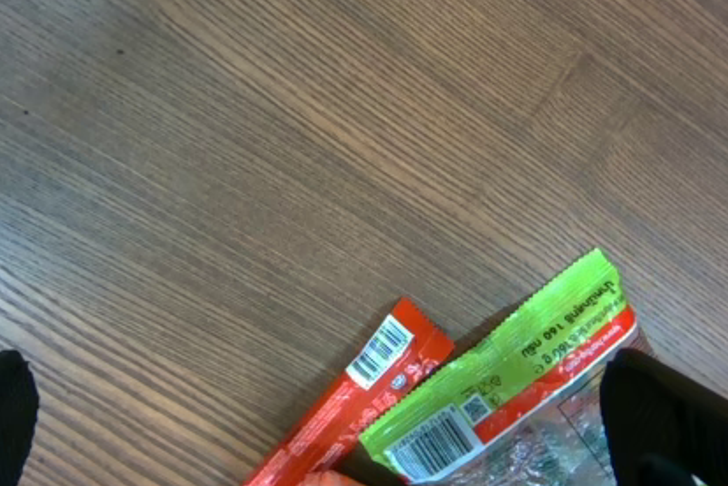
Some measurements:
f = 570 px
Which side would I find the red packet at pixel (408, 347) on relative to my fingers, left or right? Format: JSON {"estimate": "right"}
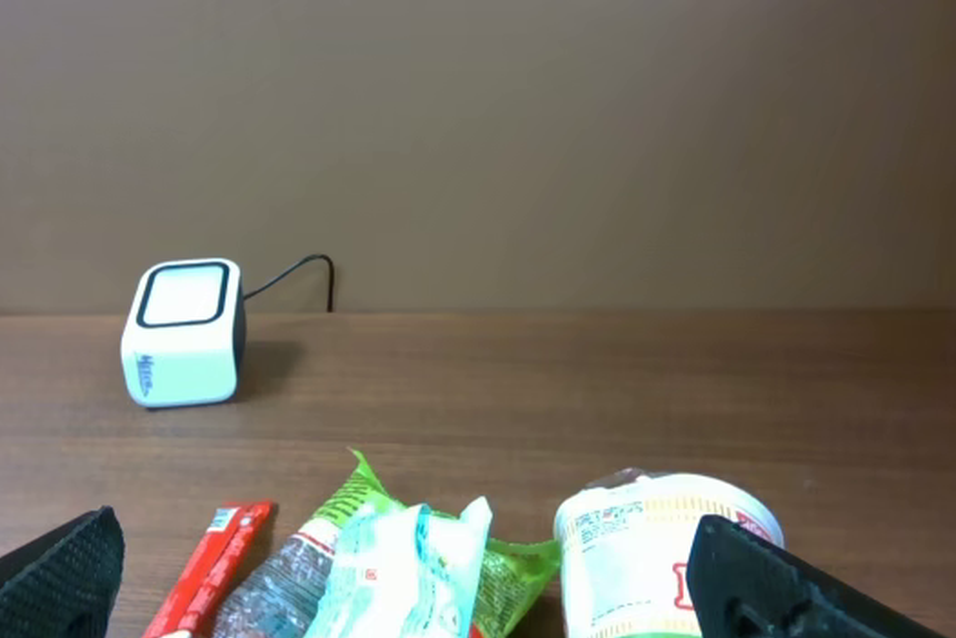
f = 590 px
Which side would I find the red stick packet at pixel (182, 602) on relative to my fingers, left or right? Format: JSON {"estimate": "left"}
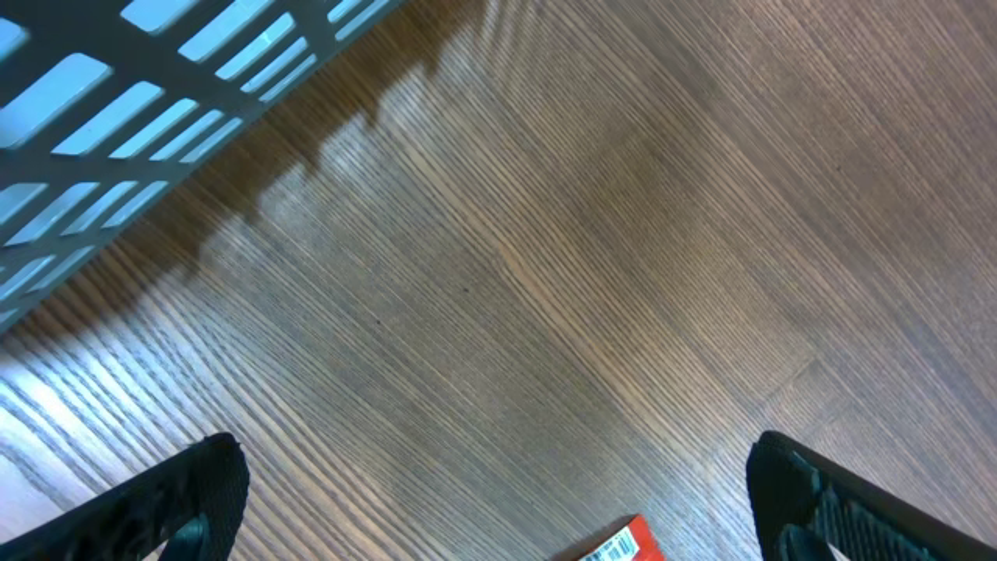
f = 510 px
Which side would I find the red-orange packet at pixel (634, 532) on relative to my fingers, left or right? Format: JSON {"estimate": "right"}
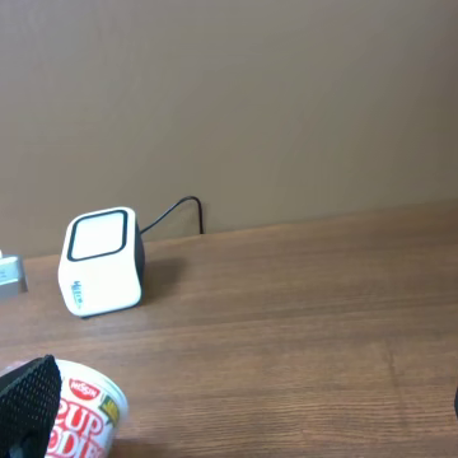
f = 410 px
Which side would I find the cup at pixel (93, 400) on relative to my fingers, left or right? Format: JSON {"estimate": "left"}
